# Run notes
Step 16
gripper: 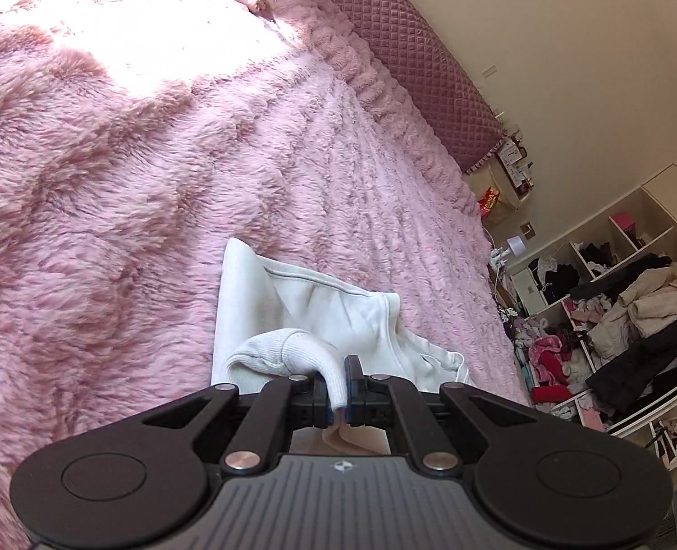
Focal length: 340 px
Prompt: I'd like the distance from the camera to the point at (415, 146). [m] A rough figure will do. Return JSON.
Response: {"result_m": 1.3}

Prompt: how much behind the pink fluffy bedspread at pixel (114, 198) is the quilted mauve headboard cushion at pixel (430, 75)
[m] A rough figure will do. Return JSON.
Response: {"result_m": 1.3}

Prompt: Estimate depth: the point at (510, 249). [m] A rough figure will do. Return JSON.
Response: {"result_m": 1.4}

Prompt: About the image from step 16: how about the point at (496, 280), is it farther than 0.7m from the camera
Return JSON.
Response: {"result": true}

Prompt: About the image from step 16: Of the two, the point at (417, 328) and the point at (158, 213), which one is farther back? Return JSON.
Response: {"result": "point at (417, 328)"}

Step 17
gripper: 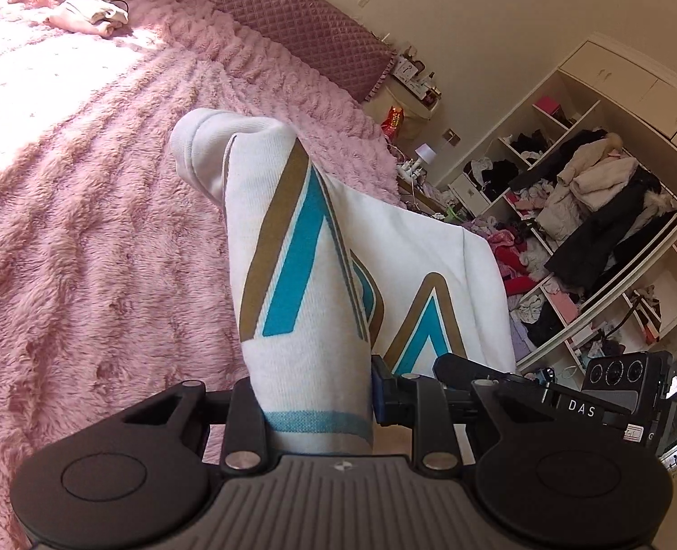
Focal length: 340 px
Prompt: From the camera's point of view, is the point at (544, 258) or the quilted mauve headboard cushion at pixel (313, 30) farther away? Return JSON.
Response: {"result": "point at (544, 258)"}

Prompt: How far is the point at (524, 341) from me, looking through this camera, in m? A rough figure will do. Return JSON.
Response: {"result_m": 1.8}

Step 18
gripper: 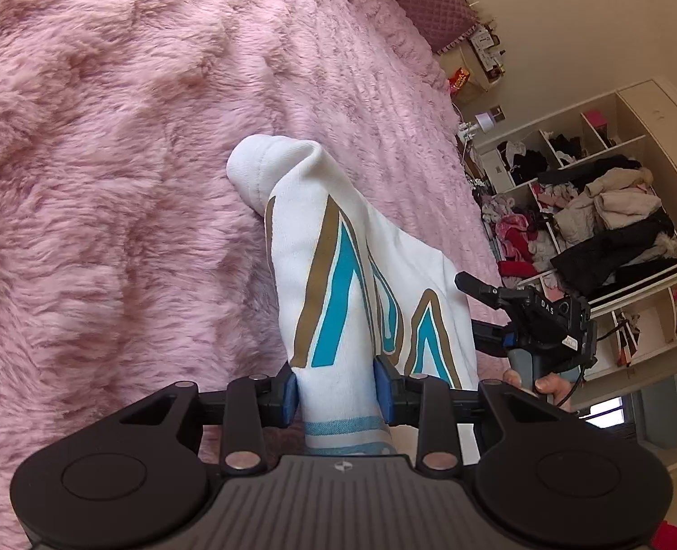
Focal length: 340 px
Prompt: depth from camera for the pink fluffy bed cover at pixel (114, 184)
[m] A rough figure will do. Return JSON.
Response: {"result_m": 0.1}

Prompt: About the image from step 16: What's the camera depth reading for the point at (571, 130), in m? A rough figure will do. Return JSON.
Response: {"result_m": 1.8}

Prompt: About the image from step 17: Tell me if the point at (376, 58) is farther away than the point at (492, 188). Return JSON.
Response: {"result": false}

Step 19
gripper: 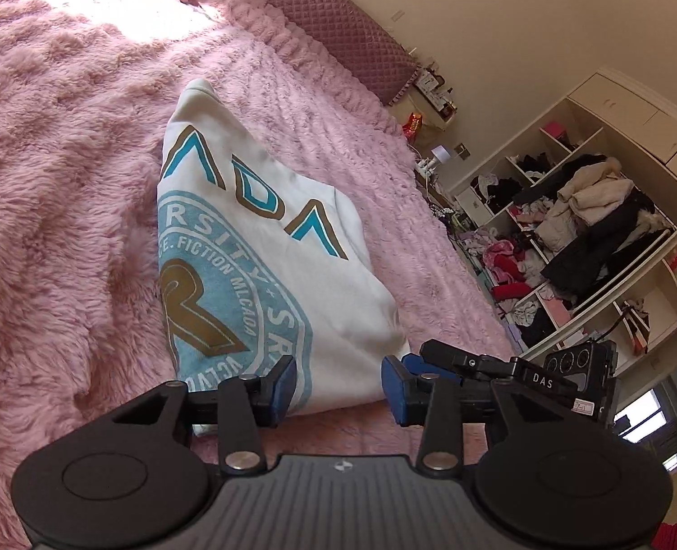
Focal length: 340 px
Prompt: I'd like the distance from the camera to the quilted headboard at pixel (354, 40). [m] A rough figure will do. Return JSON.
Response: {"result_m": 1.6}

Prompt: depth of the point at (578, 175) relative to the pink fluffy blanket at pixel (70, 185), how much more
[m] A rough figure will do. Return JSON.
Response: {"result_m": 1.8}

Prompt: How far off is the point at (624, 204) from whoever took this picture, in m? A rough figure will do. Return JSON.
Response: {"result_m": 1.6}

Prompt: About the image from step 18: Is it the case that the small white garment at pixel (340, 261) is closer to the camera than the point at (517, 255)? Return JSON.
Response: {"result": true}

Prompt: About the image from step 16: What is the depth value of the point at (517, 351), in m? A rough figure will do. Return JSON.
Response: {"result_m": 2.1}

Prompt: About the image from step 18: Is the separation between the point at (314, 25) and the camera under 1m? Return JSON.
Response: {"result": true}

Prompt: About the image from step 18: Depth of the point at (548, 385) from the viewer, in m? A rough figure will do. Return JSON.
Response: {"result_m": 0.3}

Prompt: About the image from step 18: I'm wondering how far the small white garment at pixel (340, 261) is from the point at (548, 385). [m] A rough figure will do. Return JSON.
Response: {"result_m": 0.3}

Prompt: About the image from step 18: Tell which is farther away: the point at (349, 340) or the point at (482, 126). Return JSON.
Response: {"result": "point at (482, 126)"}

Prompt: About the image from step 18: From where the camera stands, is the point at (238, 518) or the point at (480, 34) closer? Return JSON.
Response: {"result": "point at (238, 518)"}

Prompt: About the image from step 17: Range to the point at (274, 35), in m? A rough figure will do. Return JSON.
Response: {"result_m": 1.4}

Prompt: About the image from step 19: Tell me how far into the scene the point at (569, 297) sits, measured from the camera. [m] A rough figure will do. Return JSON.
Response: {"result_m": 1.8}

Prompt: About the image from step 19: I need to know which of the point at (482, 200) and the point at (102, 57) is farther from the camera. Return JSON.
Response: {"result": "point at (482, 200)"}

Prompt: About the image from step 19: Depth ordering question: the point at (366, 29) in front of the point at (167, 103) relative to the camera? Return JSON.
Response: {"result": false}

